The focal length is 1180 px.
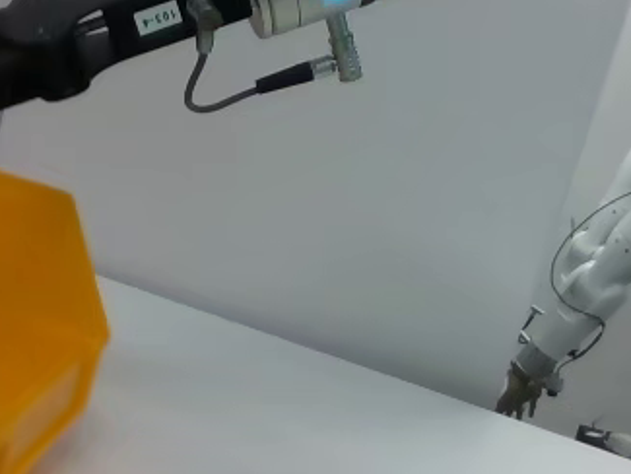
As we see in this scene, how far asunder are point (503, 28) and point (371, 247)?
173 millimetres

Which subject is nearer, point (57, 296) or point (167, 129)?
point (57, 296)

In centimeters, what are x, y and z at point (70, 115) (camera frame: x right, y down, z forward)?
(-17.7, -8.8, 84.8)

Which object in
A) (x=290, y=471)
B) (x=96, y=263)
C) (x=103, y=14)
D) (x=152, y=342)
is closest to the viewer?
(x=103, y=14)

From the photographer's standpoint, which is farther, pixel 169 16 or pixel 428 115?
pixel 428 115

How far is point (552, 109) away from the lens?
78.7 cm

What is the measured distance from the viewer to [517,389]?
2047 millimetres

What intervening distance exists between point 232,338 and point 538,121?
0.820 ft

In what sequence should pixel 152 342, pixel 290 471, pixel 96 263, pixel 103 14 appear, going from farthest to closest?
pixel 96 263, pixel 152 342, pixel 290 471, pixel 103 14

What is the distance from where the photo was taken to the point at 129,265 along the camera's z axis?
859mm

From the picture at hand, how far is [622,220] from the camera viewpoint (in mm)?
1923

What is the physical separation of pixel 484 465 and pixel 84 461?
0.255 m

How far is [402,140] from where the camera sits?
2.650 ft

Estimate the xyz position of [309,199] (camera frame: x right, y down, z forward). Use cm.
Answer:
(-0.4, -2.7, 82.6)

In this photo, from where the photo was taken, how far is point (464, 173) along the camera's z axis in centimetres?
80.4

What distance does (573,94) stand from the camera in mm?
783

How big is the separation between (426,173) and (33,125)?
0.288 metres

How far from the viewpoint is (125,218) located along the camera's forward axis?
854mm

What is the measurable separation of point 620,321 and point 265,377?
1.894 m

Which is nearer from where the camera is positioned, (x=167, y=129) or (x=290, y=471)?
(x=290, y=471)

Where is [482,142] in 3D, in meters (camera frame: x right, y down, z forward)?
(0.111, -0.063, 0.798)

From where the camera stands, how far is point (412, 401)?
780 mm

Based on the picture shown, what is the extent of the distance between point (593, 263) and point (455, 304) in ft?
3.834
